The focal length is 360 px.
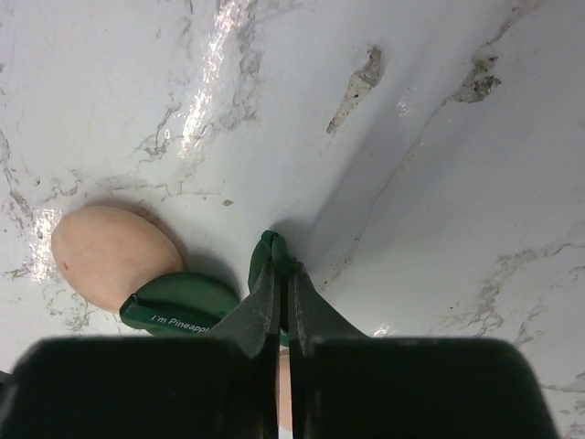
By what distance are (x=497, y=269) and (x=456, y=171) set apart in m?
0.046

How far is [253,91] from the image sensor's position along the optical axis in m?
0.119

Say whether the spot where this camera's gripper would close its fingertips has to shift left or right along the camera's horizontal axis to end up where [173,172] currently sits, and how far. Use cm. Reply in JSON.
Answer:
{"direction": "left", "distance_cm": 4.4}

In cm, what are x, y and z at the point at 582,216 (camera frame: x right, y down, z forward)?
(10.2, -0.1, 12.3)

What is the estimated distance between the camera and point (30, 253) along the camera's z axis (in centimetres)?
17.2

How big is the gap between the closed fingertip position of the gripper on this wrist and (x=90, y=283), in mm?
86

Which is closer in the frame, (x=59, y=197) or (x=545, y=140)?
(x=545, y=140)

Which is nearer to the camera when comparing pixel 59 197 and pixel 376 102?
pixel 376 102

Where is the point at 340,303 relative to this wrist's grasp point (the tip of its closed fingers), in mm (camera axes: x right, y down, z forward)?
(24, 16, 9)

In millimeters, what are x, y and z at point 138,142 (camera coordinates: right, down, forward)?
(-57, -29, 134)

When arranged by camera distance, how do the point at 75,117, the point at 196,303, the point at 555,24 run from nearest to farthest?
1. the point at 555,24
2. the point at 75,117
3. the point at 196,303

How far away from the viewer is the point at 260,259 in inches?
5.83

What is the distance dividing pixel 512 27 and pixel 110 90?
130mm

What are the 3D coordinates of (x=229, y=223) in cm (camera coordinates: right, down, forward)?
(-2.5, 0.1, 14.6)

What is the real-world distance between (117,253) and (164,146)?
0.049 meters

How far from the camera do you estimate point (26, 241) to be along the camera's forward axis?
16.9 cm

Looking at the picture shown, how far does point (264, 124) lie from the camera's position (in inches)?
4.87

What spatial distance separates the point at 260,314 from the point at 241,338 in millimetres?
16

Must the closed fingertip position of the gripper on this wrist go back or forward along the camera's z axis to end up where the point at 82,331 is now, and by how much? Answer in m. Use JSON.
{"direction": "forward", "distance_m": 0.047}

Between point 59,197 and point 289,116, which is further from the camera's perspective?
point 59,197

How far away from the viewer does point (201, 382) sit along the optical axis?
32 millimetres

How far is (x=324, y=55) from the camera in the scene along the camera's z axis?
0.362ft

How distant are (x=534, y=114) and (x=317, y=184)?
0.236ft

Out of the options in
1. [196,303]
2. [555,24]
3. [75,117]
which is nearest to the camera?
[555,24]

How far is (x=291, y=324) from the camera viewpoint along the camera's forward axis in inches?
3.46

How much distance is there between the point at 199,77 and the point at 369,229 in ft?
0.268

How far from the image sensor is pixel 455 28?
10.2 centimetres
